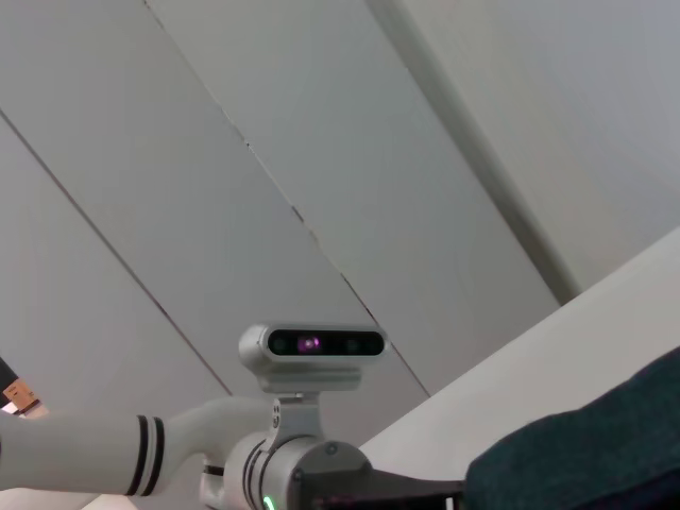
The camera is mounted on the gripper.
Operator: For this image, determine the depth of the surface at (137, 214). [feet]
Robot: 4.2 feet
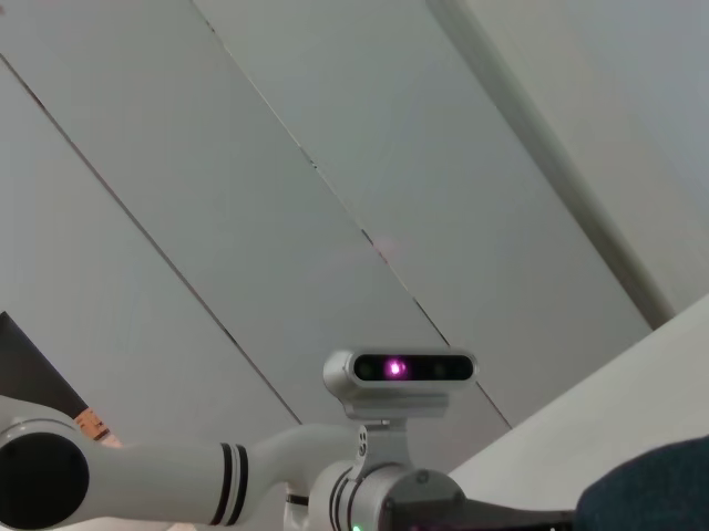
Operator: For this image, determine the depth of the surface at (641, 310). [feet]
Robot: 4.3 feet
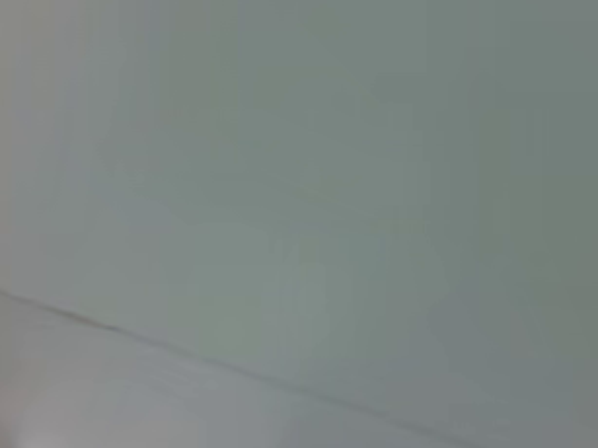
Operator: For this image, determine the depth of the surface at (36, 326). [feet]
Robot: 2.3 feet
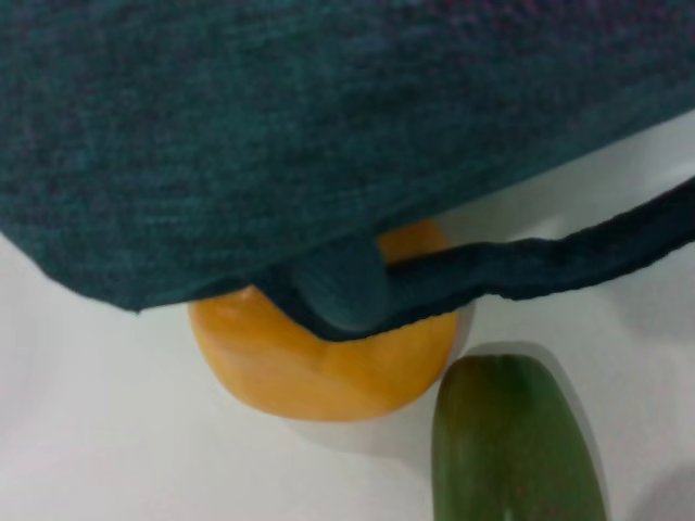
Operator: For this image, determine the depth of the surface at (163, 446). [feet]
Robot: 0.8 feet
